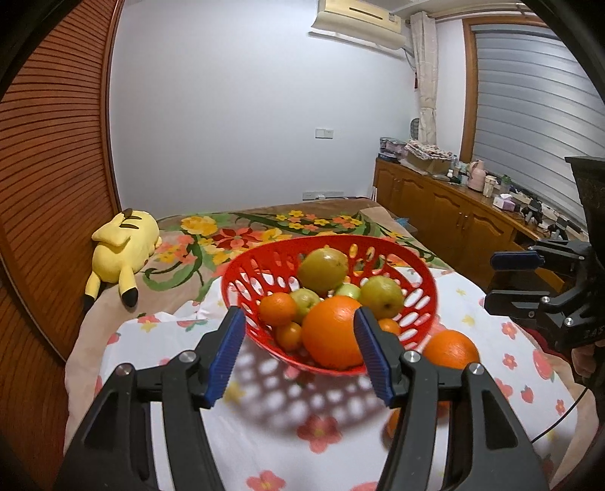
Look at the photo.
(1) If you slide a sheet of paper down over the printed photo from its top edge, which of the yellow plush toy or the large orange near x=328, y=338 gets hidden first?
Solution: the yellow plush toy
(2) To find the yellow plush toy in a copy of this photo rotated 180 degrees, should you look on the right or left?
Solution: right
(3) Suppose someone stood far beyond both objects, looking straight back toward the camera. Which would be farther from them, the green-yellow fruit near x=322, y=271 or the yellow plush toy?
Solution: the green-yellow fruit
(4) Which way should the camera turn, left or right, for the yellow plush toy to leave the frame before whatever is at the centre of the current view does?
Solution: right
(5) Does the yellow plush toy fall short of being as far from the camera as the green-yellow fruit near x=322, y=271?
Solution: no
